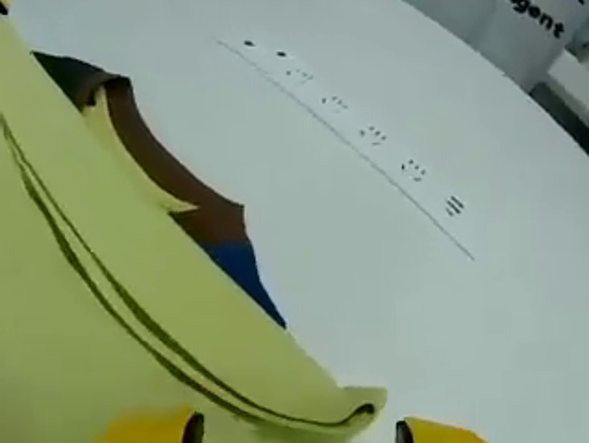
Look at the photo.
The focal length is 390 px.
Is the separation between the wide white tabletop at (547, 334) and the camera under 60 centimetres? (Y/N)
Y
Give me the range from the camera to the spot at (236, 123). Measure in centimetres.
about 25 centimetres
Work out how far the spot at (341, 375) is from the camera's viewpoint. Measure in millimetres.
about 167 millimetres
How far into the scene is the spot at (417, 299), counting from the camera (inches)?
about 8 inches
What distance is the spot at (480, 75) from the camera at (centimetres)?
about 59 centimetres
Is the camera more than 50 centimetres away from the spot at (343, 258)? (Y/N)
N
